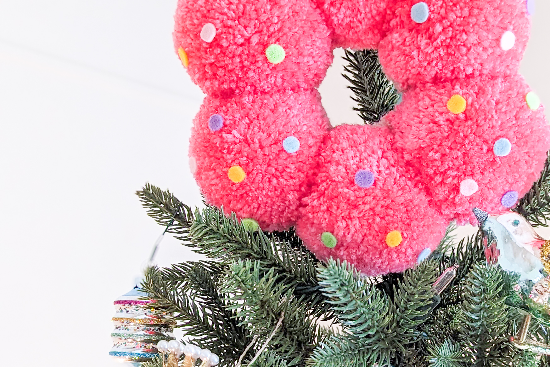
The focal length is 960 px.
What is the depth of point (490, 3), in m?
0.49
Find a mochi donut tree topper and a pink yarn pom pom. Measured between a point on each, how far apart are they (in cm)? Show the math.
Mochi donut tree topper: pixel (418, 50), depth ≈ 49.4 cm
Pink yarn pom pom: pixel (472, 144), depth ≈ 49.2 cm
Gap across the image ≈ 5.6 cm
Depth gap = 49.4 − 49.2 = 0.2 cm
Straight-line distance = √(gap across the image² + depth gap²) = √(5.6² + 0.2²) = 5.6 cm
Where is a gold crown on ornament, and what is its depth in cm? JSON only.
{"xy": [187, 361], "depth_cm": 45.7}
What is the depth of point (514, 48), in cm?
50.5
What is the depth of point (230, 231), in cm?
48.6
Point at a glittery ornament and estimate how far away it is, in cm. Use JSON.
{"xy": [138, 327], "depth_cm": 52.5}
